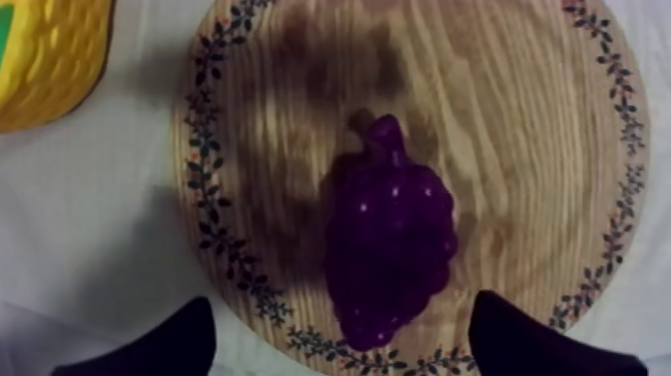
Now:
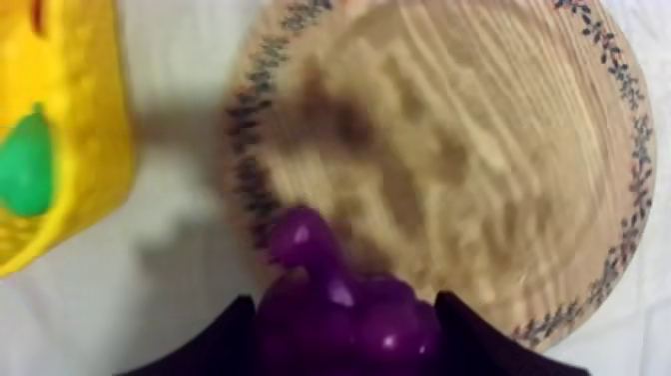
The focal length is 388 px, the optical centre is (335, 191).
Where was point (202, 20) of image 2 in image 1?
out of view
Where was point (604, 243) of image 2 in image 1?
[560, 284]
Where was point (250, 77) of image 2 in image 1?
[233, 10]
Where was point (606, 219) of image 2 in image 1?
[568, 260]
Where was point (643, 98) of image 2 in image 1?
[642, 147]
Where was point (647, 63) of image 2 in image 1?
[656, 114]
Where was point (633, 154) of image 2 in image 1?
[616, 201]
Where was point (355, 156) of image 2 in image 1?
[318, 117]
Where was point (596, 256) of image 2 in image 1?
[547, 295]
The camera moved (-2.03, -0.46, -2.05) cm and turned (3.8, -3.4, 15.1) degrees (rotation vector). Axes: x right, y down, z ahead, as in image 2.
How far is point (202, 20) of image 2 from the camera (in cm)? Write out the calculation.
Match in image 1: out of view, so can't triangulate
Estimated depth ≈ 26.4 cm
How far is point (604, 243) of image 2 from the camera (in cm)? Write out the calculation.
Match in image 1: (560, 284)
Lens distortion: too large to triangulate
Estimated depth ≈ 25.1 cm
